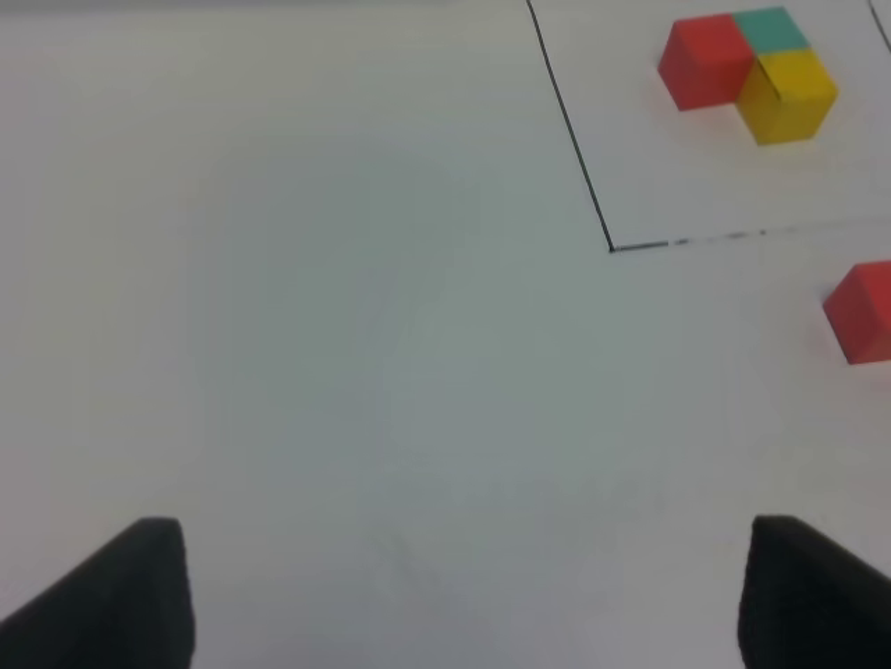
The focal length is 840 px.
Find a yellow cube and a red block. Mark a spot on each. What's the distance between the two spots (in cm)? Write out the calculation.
Yellow cube: at (787, 96), depth ≈ 49.2 cm
Red block: at (706, 62), depth ≈ 50.9 cm
Gap in the image plane ≈ 4.8 cm
Depth gap = 50.9 - 49.2 = 1.7 cm
Straight-line distance = √(gap in the image plane² + depth gap²) = √(4.8² + 1.7²) = 5.1 cm
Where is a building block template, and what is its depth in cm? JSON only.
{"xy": [749, 59], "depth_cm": 51.0}
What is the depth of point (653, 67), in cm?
54.7
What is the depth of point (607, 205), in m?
0.488
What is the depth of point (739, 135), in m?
0.519
